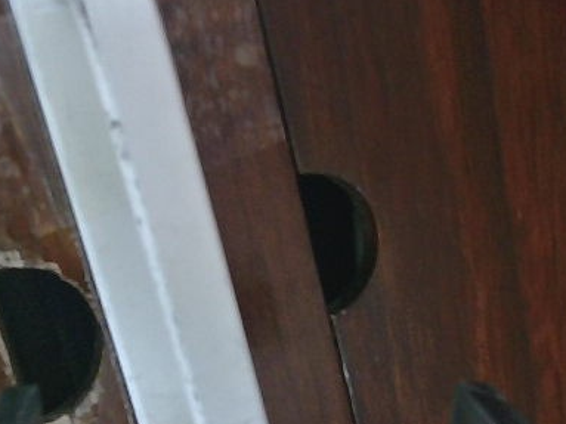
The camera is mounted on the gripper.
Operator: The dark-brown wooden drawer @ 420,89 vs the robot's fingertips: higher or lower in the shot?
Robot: higher
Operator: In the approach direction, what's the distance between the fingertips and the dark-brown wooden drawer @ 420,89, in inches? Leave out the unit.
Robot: 1.6
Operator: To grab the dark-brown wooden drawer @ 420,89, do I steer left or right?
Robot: right
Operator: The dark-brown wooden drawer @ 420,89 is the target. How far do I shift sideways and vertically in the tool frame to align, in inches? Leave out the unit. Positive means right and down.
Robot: (1.9, -2.6)
